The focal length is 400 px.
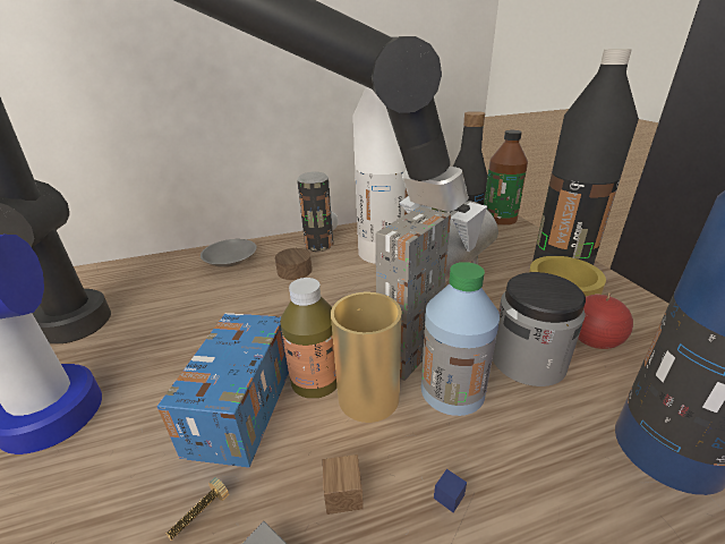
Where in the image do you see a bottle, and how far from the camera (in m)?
(459, 342), 0.357 m

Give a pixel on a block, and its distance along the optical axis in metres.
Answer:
[342, 484], 0.316 metres

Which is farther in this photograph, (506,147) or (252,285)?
(506,147)

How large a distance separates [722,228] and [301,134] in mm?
698

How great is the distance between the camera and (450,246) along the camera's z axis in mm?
496

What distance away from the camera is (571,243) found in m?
0.582

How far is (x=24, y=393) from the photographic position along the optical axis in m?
0.369

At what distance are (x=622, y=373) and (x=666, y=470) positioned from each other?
133mm

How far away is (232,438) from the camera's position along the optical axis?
0.342m

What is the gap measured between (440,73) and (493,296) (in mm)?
326

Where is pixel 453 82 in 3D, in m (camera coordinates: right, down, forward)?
(0.194, -0.404, 0.845)

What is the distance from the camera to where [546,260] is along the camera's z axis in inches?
22.66

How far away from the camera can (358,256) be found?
70.2 centimetres

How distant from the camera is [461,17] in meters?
0.787

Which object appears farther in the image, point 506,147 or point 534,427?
point 506,147

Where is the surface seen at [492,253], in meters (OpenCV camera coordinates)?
(0.228, -0.033, 0.697)

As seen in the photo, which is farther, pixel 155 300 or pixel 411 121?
pixel 155 300

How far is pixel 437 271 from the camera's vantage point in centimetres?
42.9

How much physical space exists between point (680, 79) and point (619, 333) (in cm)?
92.5

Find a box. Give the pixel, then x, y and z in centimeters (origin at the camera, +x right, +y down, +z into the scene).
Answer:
(412,273), at (4.8, 0.2, 38.2)
